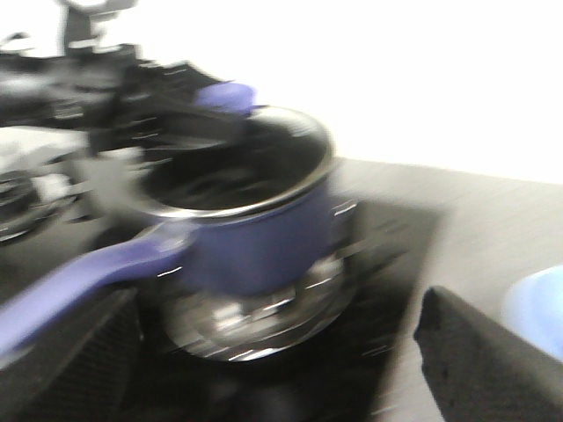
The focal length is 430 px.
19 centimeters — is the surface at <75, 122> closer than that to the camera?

nope

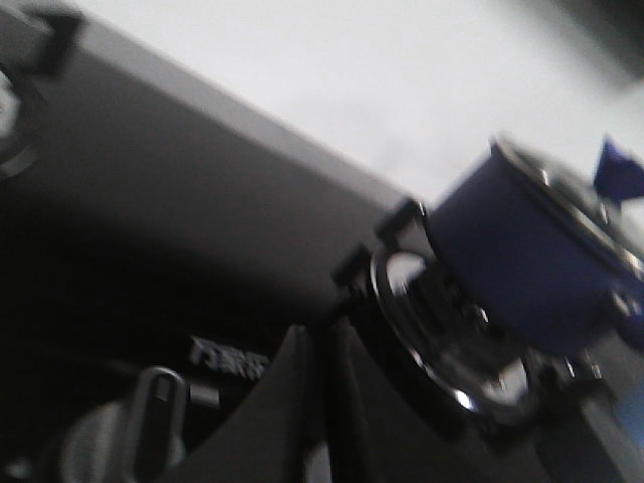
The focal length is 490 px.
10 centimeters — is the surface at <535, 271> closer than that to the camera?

nope

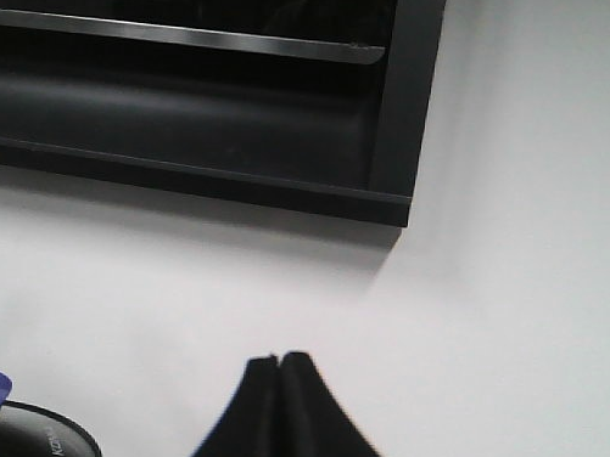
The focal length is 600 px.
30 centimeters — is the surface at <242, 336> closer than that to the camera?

nope

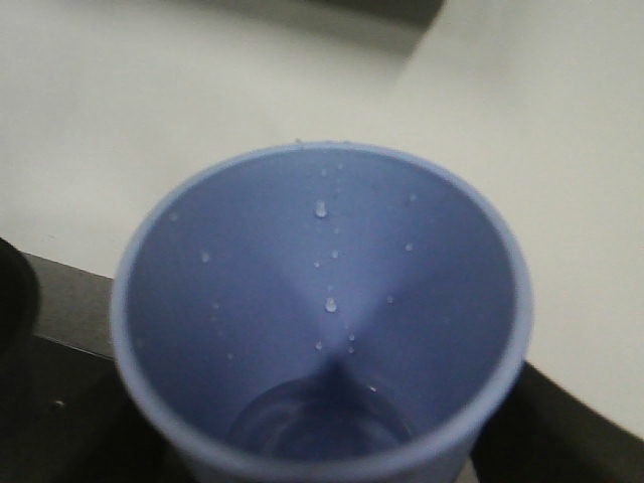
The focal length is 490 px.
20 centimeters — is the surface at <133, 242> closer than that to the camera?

yep

